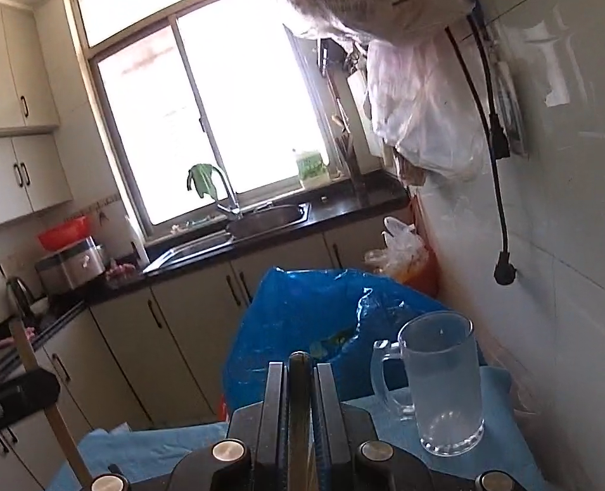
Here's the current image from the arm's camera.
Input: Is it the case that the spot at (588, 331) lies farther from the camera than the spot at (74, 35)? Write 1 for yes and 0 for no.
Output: 0
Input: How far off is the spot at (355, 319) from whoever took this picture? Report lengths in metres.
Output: 0.81 m
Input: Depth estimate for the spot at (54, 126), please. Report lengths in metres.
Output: 1.82 m
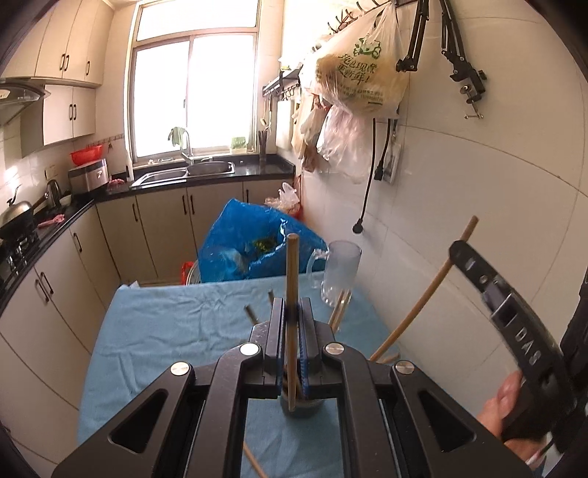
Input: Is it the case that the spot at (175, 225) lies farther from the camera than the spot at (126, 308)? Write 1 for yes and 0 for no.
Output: 1
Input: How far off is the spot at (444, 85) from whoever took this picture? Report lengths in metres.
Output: 0.31 m
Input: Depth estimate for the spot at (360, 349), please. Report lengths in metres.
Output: 0.44 m
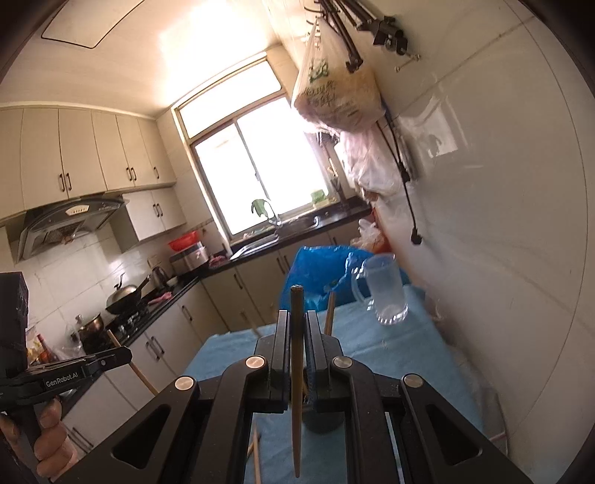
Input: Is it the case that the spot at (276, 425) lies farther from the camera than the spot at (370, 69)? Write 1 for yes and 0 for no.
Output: 0
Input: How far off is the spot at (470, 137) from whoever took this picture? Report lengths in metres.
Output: 0.23 m
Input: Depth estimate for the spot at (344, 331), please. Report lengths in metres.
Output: 0.54 m
